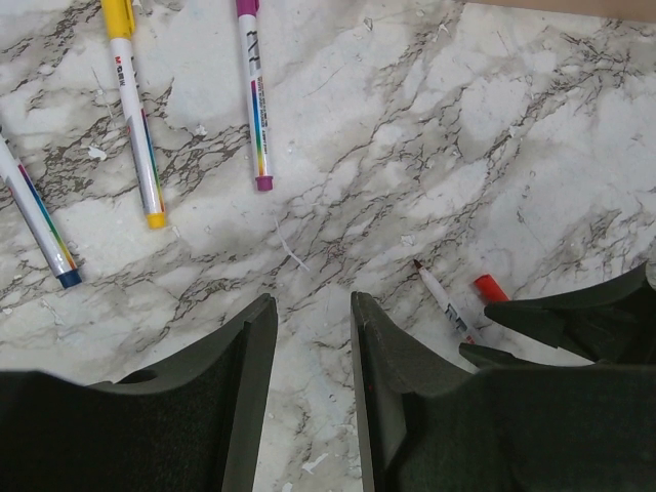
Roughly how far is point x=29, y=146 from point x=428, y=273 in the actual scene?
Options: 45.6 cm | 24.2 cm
24.2 cm
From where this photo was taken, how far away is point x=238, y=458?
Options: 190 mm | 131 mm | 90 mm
90 mm
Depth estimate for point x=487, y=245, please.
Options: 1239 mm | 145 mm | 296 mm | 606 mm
296 mm
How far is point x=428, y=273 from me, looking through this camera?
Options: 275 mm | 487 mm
275 mm
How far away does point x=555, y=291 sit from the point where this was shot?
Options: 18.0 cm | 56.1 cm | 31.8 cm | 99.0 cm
31.8 cm
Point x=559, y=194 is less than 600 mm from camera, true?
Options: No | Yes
Yes
